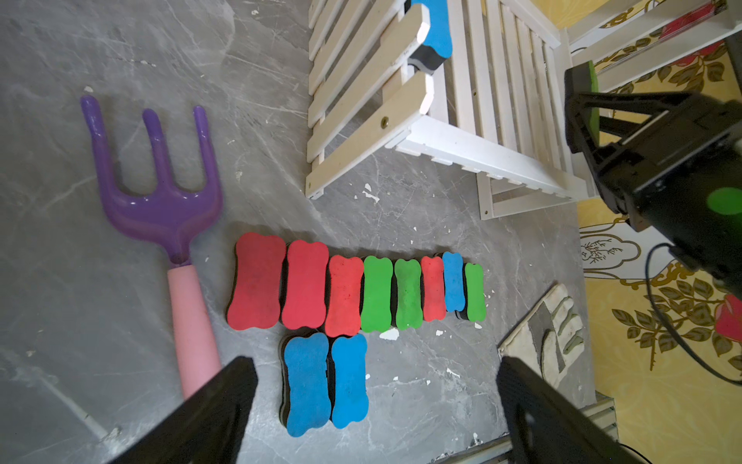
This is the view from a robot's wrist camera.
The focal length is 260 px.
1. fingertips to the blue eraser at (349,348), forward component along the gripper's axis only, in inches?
around 4.1 in
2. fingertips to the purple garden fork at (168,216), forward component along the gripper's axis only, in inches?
around 4.4 in
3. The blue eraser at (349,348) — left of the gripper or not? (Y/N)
Y
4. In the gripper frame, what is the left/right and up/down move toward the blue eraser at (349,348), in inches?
0.8 in left and 4.7 in down
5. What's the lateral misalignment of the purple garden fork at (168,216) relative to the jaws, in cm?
15.2 cm left
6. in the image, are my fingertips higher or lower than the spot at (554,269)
lower
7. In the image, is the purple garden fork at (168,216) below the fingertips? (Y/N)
N
